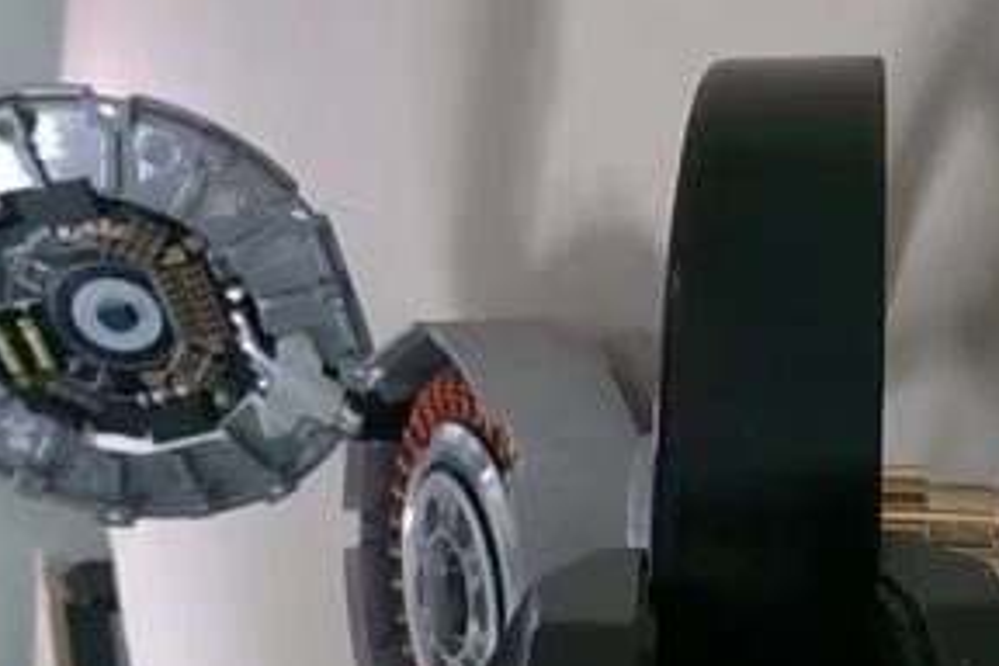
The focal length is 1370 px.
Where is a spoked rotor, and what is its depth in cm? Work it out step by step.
Pixel: (771, 612)
Endpoints: (657, 521), (879, 525)
Span in the image = sqrt((879 - 657)^2 + (525 - 521)^2) = 222 px
Physical span: about 1.4 cm
Distance = focal length * physical span / span in the image = 1370 * 1.4 / 222 = 8.6 cm
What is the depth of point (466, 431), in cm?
22.1
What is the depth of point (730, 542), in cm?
8.6
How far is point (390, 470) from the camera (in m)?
0.258
